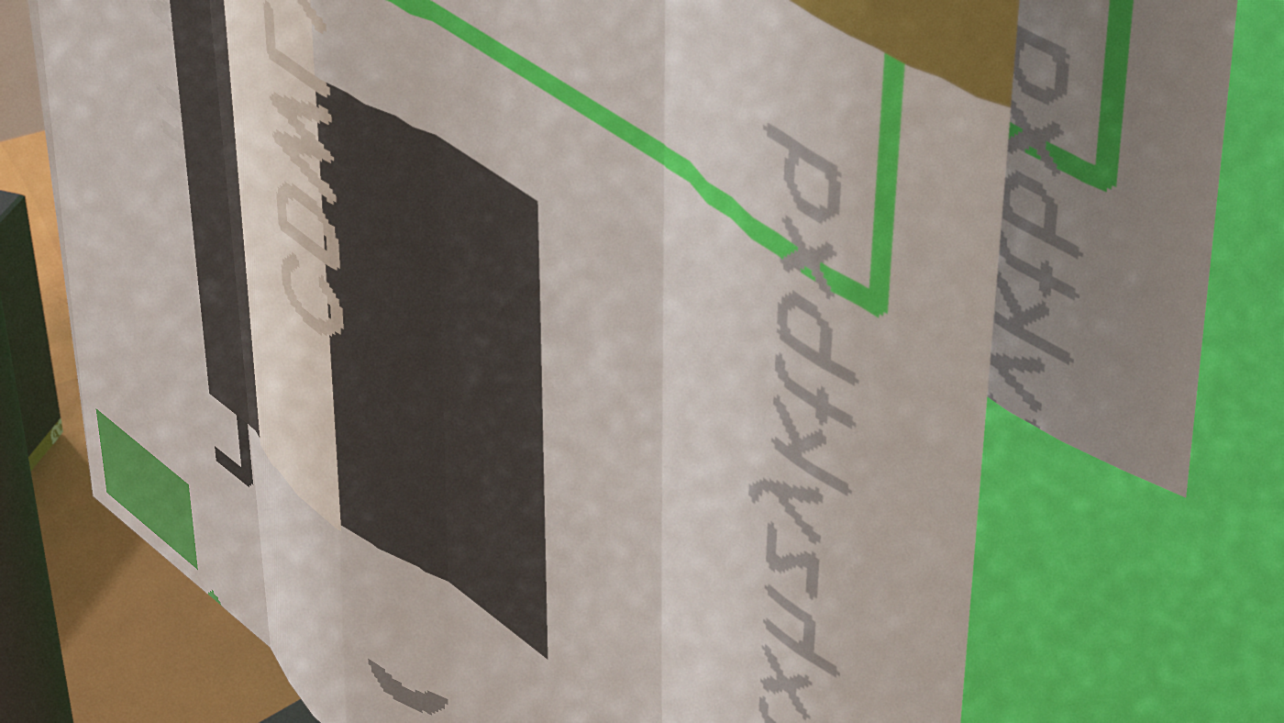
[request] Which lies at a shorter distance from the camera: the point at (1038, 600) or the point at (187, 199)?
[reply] the point at (187, 199)
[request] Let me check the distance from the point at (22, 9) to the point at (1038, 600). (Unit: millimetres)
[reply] 1668 mm
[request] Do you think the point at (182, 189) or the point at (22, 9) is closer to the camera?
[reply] the point at (182, 189)
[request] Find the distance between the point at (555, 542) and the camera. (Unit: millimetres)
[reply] 381 mm
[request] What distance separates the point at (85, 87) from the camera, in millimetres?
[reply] 431 mm
